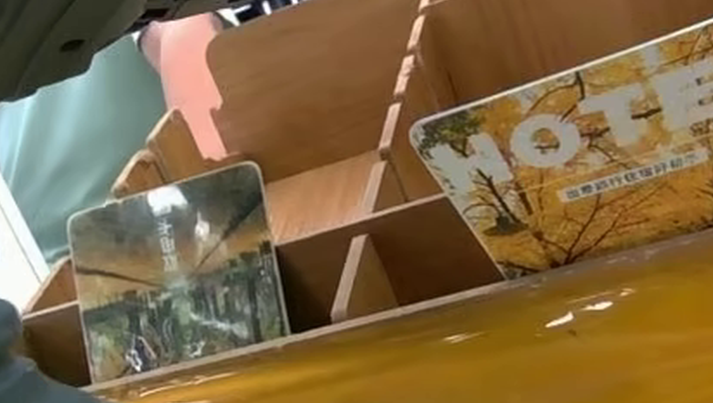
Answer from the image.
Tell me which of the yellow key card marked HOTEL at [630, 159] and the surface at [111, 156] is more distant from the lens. Of the yellow key card marked HOTEL at [630, 159] and the surface at [111, 156], the more distant from the viewpoint is the surface at [111, 156].
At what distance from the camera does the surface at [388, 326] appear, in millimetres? The range from the camera to the surface at [388, 326] is 135 millimetres.
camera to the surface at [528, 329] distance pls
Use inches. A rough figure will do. In camera coordinates, the surface at [528, 329] has a depth of 5 inches.
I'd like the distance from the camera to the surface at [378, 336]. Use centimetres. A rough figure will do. The surface at [378, 336] lies at roughly 14 centimetres from the camera.
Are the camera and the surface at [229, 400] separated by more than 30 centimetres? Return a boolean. false
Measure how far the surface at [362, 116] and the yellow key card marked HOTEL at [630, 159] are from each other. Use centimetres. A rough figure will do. The real-world distance between the surface at [362, 116] and the yellow key card marked HOTEL at [630, 159] is approximately 19 centimetres.
